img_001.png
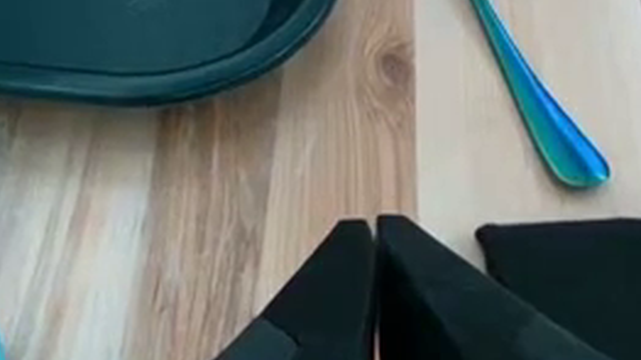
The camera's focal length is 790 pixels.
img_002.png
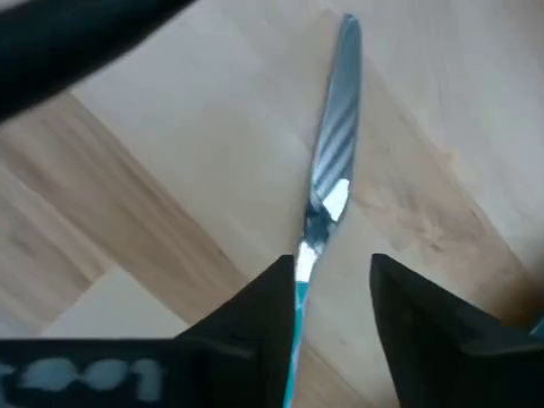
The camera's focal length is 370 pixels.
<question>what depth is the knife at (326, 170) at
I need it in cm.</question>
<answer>15.3 centimeters</answer>
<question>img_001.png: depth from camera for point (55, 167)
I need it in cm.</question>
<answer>22.4 centimeters</answer>
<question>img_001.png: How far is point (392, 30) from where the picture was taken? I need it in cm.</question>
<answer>26.9 centimeters</answer>
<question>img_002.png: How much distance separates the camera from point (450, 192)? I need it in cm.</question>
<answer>16.3 centimeters</answer>
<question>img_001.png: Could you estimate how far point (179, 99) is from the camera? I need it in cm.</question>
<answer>21.8 centimeters</answer>
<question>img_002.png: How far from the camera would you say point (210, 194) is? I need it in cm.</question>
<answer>15.3 centimeters</answer>
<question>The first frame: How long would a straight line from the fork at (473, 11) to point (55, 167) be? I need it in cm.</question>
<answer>15.2 centimeters</answer>
